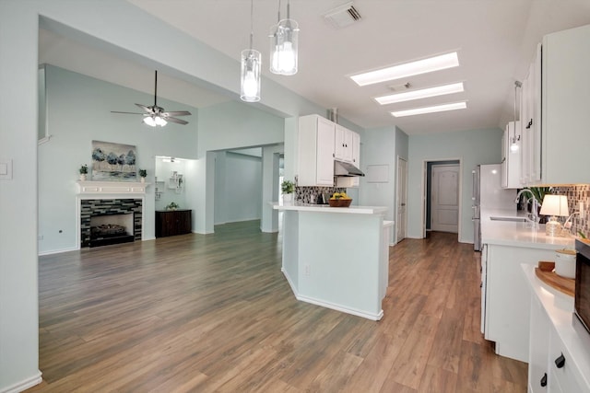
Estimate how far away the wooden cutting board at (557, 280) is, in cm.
142.2
